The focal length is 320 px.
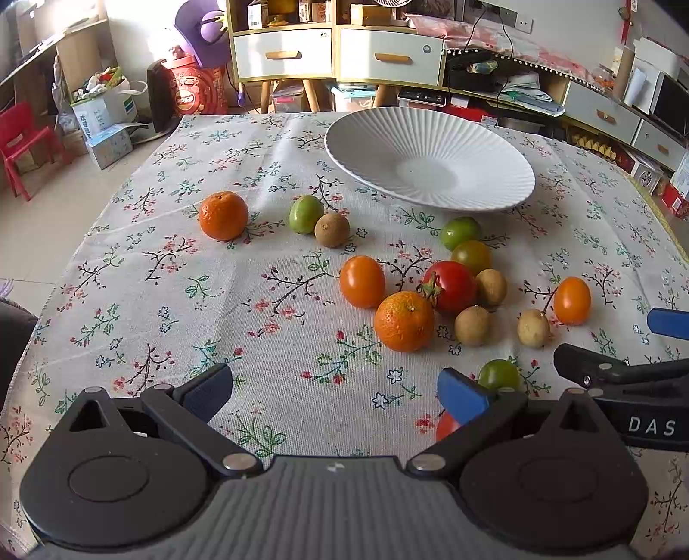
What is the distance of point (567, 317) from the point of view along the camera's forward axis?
0.188m

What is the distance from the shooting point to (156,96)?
0.977 m

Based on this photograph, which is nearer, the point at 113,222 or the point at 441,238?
the point at 441,238

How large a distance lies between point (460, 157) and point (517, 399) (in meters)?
0.306

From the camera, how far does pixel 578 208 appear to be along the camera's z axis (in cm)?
28.5

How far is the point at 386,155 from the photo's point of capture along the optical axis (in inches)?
12.15

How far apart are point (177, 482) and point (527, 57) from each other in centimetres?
136.9

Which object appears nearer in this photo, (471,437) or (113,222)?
(471,437)

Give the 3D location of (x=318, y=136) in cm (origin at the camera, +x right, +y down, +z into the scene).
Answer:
(-2.0, -19.3, 35.7)

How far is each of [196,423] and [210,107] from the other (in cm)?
141.7

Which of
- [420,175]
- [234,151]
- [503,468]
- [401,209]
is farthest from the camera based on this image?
[234,151]

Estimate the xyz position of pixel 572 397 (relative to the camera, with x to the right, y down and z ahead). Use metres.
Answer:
(0.073, 0.031, 0.074)

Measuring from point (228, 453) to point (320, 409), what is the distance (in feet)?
0.374

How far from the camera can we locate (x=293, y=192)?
288 millimetres

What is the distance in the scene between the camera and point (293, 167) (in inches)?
12.07

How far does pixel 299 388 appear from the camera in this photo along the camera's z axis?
180mm

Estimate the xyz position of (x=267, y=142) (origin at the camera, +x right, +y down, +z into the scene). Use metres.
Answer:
(-0.083, -0.187, 0.356)

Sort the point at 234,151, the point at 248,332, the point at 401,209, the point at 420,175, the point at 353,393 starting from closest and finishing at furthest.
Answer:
1. the point at 353,393
2. the point at 248,332
3. the point at 401,209
4. the point at 420,175
5. the point at 234,151

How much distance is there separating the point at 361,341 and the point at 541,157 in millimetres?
391

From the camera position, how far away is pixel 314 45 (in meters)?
0.869

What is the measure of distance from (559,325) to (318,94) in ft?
4.024

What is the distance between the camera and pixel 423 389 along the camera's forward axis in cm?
17.9
